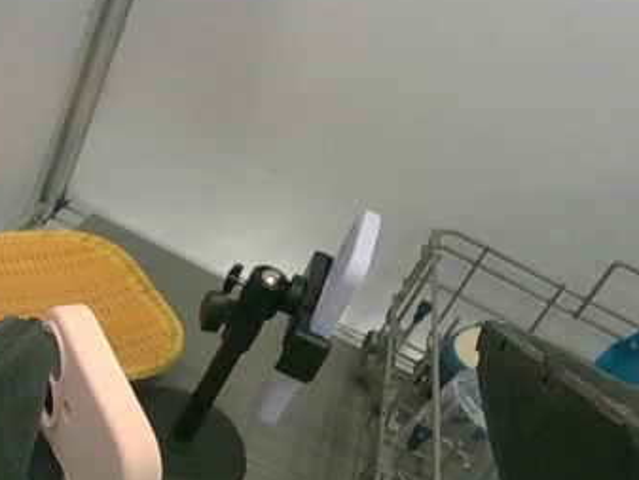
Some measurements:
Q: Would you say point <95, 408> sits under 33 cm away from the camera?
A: yes
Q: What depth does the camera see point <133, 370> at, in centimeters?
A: That's 56.1 cm.
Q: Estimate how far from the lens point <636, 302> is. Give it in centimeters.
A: The depth is 77.1 cm.
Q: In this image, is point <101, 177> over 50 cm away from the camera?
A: yes
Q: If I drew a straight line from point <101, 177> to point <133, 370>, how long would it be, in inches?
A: Looks like 12.2 in.
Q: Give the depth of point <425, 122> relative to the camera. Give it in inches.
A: Its depth is about 28.8 in.
